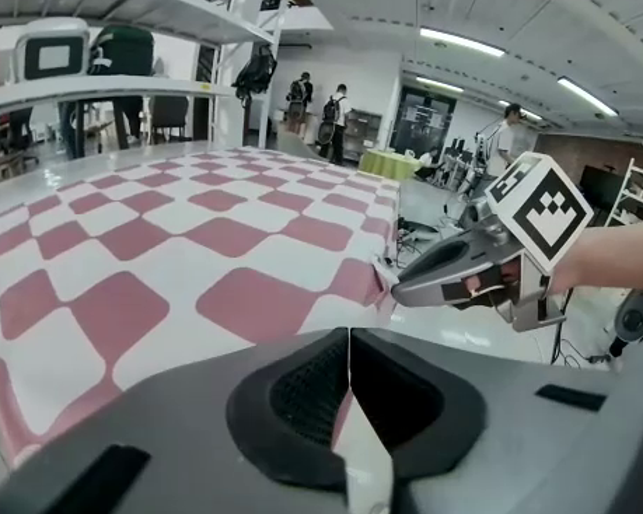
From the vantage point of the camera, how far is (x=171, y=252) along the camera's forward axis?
20.0cm

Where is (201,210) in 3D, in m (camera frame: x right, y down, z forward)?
(-0.172, -0.061, 0.278)

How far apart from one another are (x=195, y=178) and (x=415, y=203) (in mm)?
3192

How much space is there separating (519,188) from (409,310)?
1.261 metres

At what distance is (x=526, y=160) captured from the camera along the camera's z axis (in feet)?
0.389

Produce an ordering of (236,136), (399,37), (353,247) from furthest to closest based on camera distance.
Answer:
(399,37) > (236,136) > (353,247)

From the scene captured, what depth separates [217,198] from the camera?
1.046ft

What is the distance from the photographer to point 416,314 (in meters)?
1.222

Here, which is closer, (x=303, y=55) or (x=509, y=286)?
(x=509, y=286)

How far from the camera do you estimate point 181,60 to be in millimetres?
2311

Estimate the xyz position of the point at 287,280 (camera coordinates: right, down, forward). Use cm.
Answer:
(-3.1, 2.2, 19.5)

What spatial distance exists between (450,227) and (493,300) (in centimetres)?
270.0

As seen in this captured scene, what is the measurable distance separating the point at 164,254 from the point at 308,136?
17.043 ft

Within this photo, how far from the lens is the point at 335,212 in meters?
0.336

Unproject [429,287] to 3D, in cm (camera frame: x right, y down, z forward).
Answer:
(10.0, 3.1, 18.4)

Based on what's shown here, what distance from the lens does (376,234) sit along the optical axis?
0.954 feet

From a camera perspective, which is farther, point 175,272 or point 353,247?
point 353,247

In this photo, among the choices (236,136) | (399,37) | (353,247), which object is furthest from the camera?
(399,37)

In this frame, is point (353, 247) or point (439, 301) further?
point (353, 247)

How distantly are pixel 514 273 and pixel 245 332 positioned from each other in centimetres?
21.2

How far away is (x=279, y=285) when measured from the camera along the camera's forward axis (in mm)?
189

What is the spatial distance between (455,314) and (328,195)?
1.310 metres

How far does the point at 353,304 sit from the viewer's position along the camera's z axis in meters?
0.180
